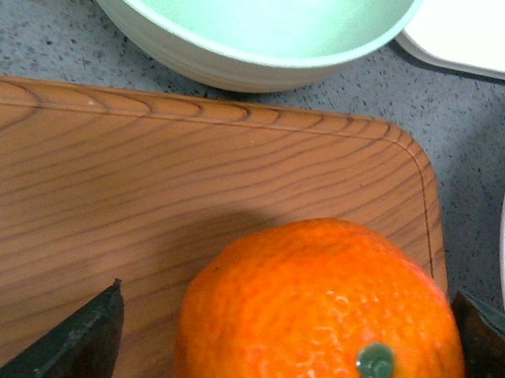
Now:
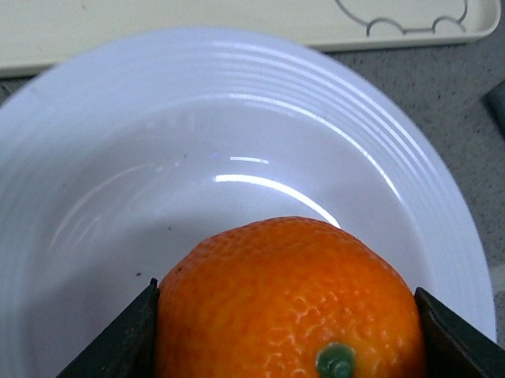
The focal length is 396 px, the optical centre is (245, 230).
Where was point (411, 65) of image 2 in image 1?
out of view
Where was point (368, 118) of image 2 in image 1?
out of view
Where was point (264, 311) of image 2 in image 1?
moved
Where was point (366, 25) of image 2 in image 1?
out of view
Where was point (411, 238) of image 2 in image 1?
out of view
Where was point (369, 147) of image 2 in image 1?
out of view
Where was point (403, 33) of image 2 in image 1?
out of view
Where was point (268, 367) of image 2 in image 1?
moved
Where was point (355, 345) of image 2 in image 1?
moved
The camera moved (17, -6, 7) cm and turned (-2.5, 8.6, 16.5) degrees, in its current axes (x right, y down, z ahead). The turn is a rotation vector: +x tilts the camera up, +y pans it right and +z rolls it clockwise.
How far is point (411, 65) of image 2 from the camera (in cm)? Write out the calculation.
In image 1: out of view, so can't triangulate
Depth by eye ≈ 24.7 cm
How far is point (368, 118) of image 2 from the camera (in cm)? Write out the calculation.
In image 1: out of view, so can't triangulate
Depth by eye ≈ 17.7 cm
